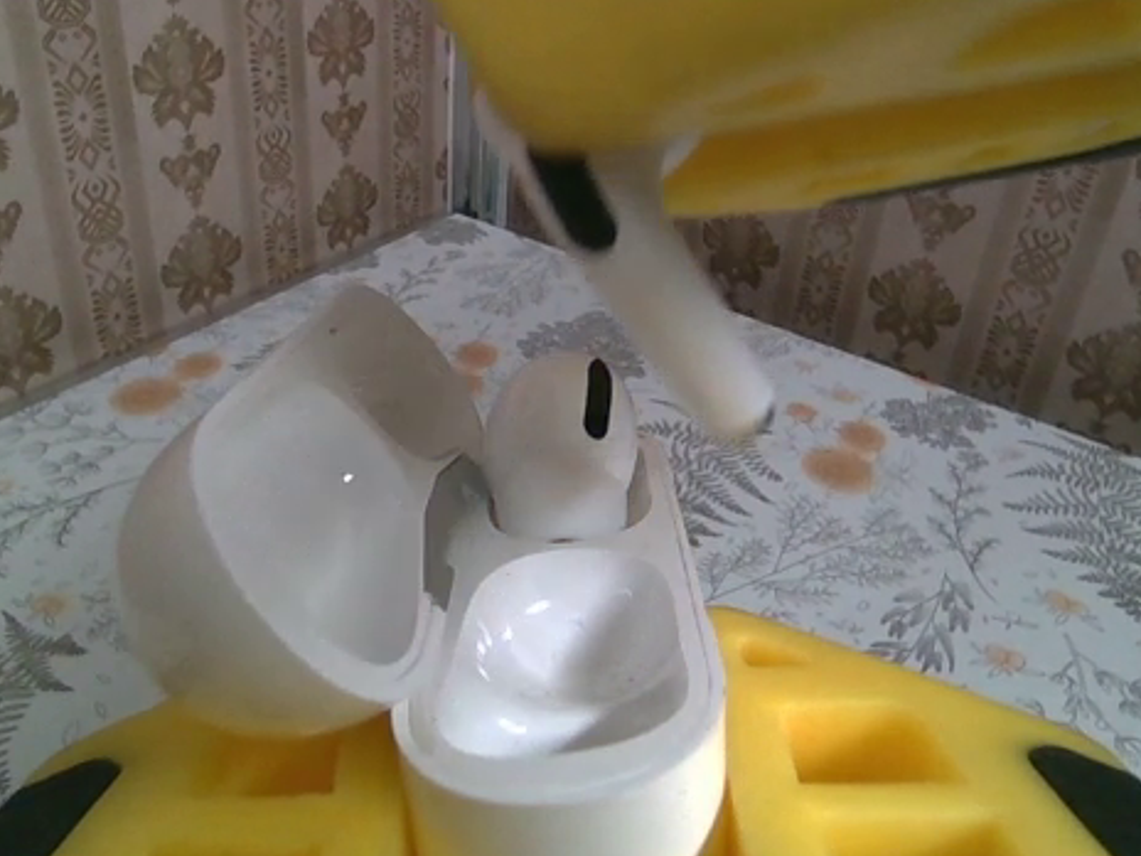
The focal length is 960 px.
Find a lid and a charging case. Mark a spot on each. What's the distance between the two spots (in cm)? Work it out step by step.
Lid: at (281, 611), depth ~ 5.1 cm
Charging case: at (325, 579), depth ~ 5.7 cm
Offset in the image plane ~ 0.1 cm
Depth offset = 5.7 - 5.1 = 0.6 cm
Straight-line distance = sqrt(offset in the image plane**2 + depth offset**2) = sqrt(0.1**2 + 0.6**2) = 0.6 cm
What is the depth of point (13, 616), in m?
0.42
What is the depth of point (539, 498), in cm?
7.5
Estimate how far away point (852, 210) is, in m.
0.70
